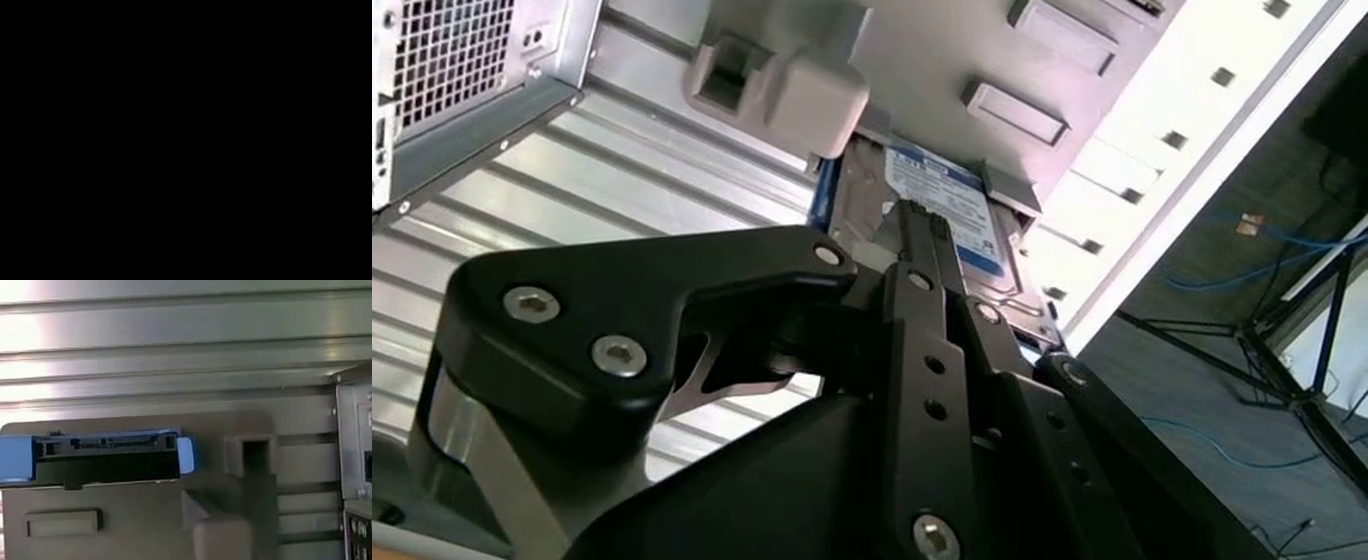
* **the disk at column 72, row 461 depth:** 0.210 m
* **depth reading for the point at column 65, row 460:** 0.210 m
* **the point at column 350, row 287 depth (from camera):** 0.393 m
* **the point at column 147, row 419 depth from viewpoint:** 0.366 m
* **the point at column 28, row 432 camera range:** 0.352 m
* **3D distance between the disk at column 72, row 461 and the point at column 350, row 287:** 0.293 m
